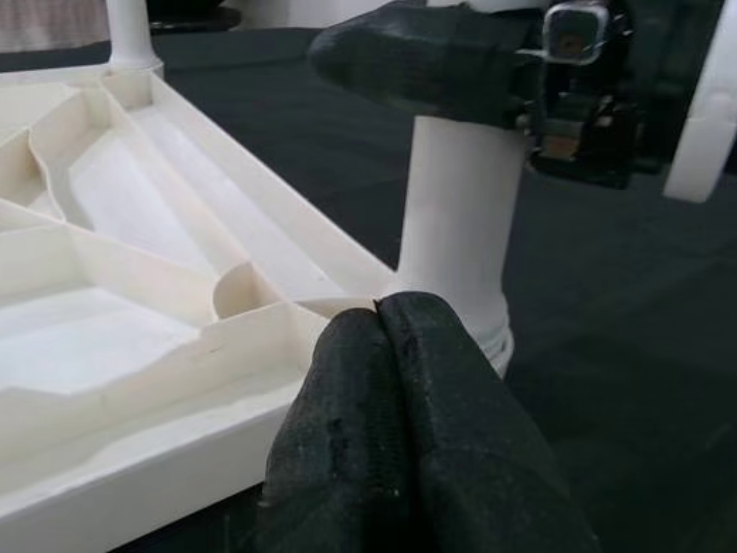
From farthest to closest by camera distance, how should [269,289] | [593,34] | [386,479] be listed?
1. [269,289]
2. [593,34]
3. [386,479]

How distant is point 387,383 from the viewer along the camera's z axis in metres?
0.072

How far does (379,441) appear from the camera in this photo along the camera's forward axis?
63 millimetres

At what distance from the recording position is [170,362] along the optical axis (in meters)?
0.170

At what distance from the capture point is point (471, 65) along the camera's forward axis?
0.154m

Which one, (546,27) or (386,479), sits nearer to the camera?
(386,479)

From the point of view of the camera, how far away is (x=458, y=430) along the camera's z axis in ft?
0.209

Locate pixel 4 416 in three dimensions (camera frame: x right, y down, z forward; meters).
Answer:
(-0.095, 0.036, 0.145)

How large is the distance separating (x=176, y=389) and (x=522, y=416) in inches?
5.13

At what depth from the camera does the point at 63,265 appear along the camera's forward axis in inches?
9.17

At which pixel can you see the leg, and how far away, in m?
(457,230), 0.191 m

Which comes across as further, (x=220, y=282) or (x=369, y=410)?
(x=220, y=282)

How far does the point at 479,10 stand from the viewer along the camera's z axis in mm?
155

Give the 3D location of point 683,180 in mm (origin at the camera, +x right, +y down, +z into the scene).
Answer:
(81, -25, 149)

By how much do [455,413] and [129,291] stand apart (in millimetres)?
196

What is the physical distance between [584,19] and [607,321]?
0.195m

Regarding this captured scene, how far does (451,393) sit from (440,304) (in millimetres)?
28

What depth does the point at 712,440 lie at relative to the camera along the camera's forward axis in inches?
9.16
